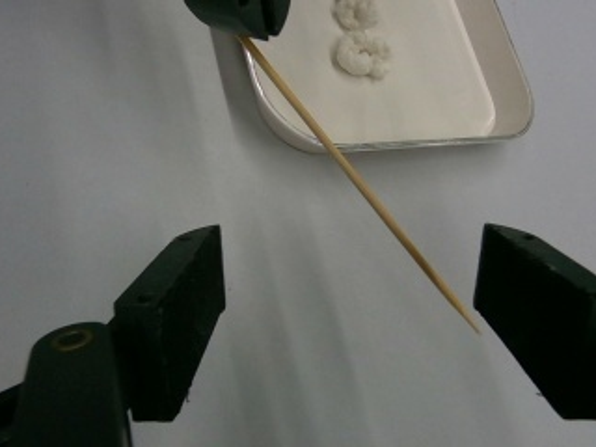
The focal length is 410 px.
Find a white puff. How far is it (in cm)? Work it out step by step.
Position in the image: (362, 51)
Endpoints: (360, 76), (365, 35)
Apparent span = √((365 − 360)² + (76 − 35)²) = 41 px
Real span ≈ 1.8 cm
Depth = focal length × real span / apparent span = 410 × 1.8 / 41 = 18.0 cm
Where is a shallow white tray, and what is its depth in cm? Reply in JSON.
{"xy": [449, 97], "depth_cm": 20.4}
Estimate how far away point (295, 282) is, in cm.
14.3
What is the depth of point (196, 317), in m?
0.074
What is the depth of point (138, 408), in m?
0.061
